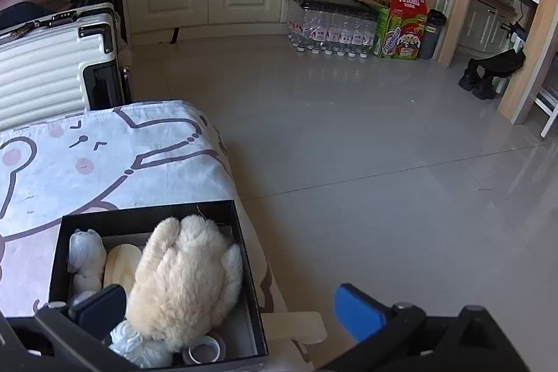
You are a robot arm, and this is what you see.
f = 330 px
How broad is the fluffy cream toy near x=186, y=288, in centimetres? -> roughly 10.1 cm
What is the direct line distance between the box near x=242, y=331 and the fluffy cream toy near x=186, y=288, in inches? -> roughly 2.9 in
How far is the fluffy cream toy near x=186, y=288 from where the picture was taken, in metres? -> roughly 0.279 m
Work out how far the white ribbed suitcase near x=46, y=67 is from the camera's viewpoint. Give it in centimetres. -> roughly 49.1 cm
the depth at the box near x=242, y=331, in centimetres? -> roughly 30.2 cm
